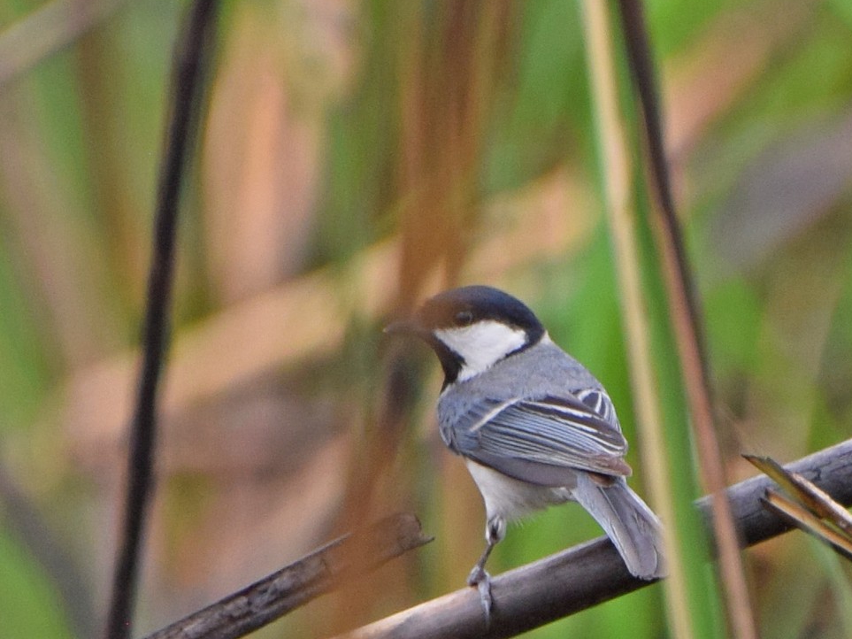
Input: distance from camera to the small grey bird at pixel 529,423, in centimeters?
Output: The camera is 61.4 cm from the small grey bird at pixel 529,423.
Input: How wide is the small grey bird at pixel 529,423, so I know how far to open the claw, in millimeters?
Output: Around 50 mm, I'd say.
